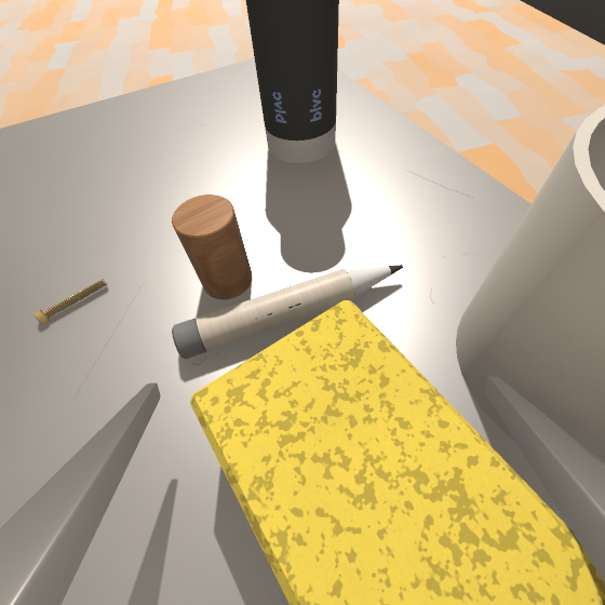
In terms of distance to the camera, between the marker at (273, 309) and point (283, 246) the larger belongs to point (283, 246).
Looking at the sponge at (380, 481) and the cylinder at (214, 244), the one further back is the cylinder.
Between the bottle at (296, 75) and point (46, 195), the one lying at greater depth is point (46, 195).
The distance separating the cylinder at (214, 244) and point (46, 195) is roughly 6 in.
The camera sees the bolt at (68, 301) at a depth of 6 in.
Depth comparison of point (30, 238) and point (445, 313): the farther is point (30, 238).
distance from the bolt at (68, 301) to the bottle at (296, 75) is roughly 6 in
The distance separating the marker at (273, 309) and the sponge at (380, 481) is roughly 3 in.
